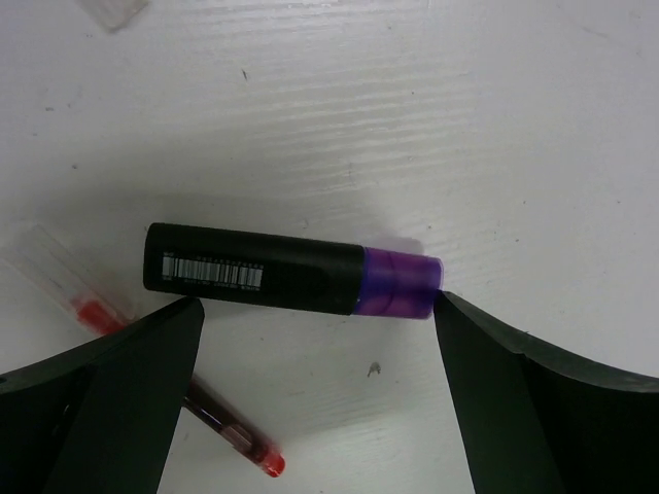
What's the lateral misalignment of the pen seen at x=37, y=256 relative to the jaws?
Roughly 3.6 inches left.

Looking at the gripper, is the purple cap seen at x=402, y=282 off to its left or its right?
That's right.

